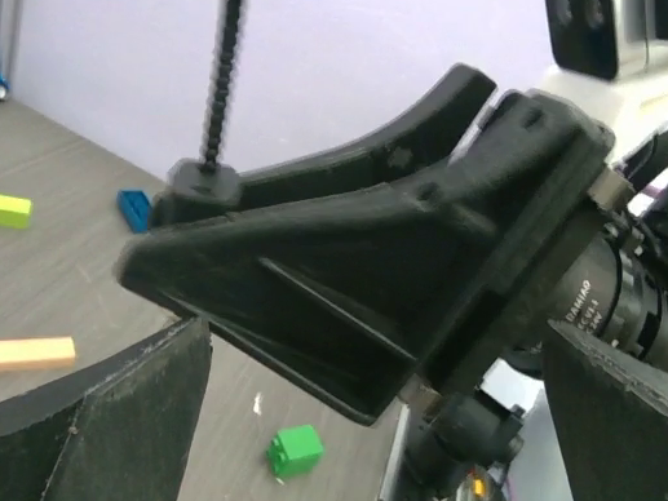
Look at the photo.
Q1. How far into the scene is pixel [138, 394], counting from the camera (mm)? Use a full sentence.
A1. In camera coordinates, pixel [138, 394] has a depth of 107 millimeters.

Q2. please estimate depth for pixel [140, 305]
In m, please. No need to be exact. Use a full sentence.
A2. From the lens, pixel [140, 305] is about 0.63 meters away.

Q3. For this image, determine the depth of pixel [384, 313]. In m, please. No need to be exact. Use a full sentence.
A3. From where the picture was taken, pixel [384, 313] is about 0.15 meters away.

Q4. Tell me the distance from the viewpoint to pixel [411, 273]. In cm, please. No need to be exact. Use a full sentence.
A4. The range from the camera to pixel [411, 273] is 15 centimeters.

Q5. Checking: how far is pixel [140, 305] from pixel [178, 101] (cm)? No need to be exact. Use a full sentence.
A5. The distance separating pixel [140, 305] and pixel [178, 101] is roughly 34 centimeters.

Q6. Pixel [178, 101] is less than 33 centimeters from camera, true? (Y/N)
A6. N

